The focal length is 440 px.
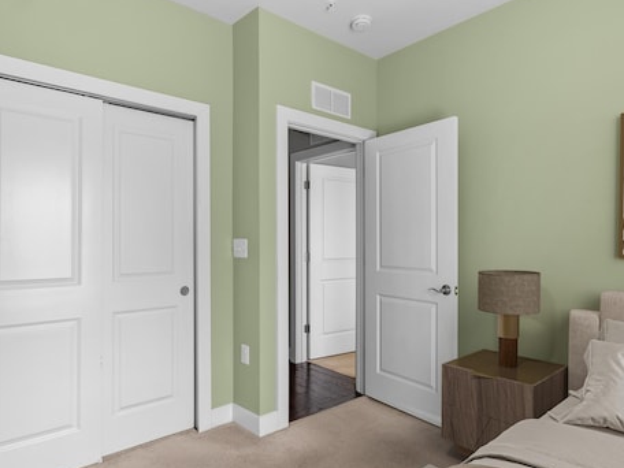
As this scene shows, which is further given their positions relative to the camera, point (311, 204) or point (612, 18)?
point (311, 204)

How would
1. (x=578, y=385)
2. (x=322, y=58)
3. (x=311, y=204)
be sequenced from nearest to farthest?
(x=578, y=385) < (x=322, y=58) < (x=311, y=204)

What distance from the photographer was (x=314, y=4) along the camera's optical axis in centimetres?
286

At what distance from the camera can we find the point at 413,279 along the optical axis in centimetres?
310

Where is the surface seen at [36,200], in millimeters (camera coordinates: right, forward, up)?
(-1443, 2338, 174)

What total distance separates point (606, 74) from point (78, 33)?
2.88 m

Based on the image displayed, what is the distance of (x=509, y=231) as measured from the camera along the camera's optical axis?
9.16ft

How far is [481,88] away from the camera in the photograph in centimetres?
294

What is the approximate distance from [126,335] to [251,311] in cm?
77

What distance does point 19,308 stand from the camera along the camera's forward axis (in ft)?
7.45

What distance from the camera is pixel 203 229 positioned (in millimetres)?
2928

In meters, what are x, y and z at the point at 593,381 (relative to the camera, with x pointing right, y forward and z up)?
(1.15, 1.78, -0.60)

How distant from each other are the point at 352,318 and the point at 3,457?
3.34m

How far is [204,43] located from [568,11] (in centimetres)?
224

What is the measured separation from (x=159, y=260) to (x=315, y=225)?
6.73ft

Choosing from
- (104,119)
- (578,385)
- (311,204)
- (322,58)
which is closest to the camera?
(578,385)

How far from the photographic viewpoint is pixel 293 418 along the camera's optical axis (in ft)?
10.2

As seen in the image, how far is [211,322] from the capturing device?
118 inches

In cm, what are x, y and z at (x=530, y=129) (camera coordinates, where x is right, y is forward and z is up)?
(133, 269, 64)

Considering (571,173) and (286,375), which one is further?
(286,375)

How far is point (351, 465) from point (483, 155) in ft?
6.87

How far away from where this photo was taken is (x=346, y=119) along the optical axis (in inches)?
134
